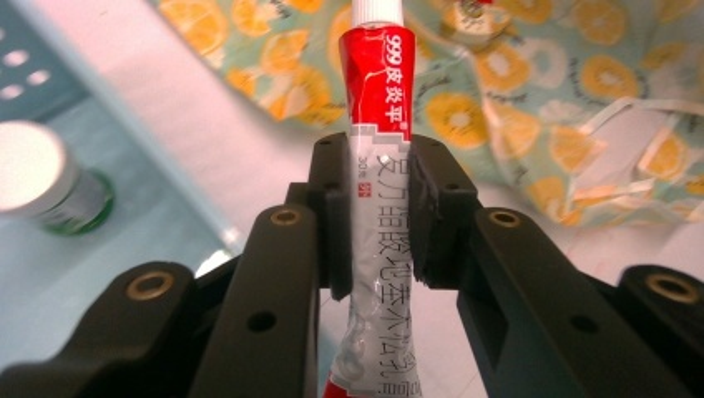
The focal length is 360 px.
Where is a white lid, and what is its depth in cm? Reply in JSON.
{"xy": [37, 166], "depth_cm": 15.1}
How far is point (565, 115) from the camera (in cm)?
26.9
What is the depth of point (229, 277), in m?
0.075
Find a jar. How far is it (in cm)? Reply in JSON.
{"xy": [57, 194], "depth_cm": 15.5}
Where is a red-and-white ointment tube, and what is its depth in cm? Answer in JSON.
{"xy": [372, 372], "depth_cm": 9.6}
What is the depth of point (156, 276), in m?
0.063
